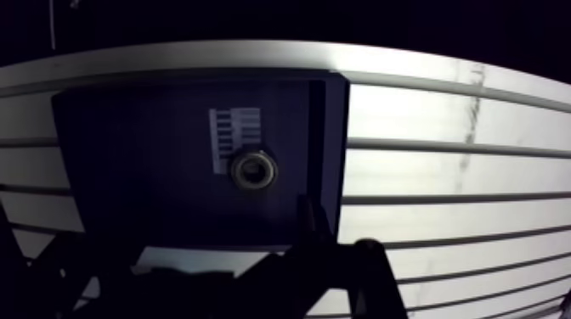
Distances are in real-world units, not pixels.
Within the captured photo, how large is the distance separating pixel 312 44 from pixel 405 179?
0.434ft

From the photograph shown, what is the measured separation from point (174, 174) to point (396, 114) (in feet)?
0.58

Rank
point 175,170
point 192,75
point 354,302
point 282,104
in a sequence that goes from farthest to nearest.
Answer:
point 175,170, point 282,104, point 192,75, point 354,302

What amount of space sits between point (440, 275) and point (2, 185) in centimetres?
49.2

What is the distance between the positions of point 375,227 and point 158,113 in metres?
0.20

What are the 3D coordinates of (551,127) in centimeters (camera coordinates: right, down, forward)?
(26.4, -4.0, 23.7)

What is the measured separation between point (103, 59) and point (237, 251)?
0.646 ft

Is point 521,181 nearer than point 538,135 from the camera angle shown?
No

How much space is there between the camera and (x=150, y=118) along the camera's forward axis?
0.22 m

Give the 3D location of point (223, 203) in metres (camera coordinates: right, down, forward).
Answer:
(-0.047, 0.028, 0.255)

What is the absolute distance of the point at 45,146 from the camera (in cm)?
23.6

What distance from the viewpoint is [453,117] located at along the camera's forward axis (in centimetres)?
23.3

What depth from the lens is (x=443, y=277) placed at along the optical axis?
0.31 meters

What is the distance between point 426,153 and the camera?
0.25m

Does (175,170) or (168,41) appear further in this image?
(175,170)

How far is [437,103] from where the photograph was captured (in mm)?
229

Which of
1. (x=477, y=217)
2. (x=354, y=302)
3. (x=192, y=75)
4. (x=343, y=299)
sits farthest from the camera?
(x=343, y=299)

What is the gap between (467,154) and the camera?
248mm

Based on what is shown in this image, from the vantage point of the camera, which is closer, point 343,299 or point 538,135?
point 538,135

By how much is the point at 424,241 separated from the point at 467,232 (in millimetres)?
48

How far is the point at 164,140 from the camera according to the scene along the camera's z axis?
232 mm

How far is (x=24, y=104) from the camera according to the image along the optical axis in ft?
0.71

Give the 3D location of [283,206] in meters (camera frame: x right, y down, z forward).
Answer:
(0.001, 0.030, 0.256)
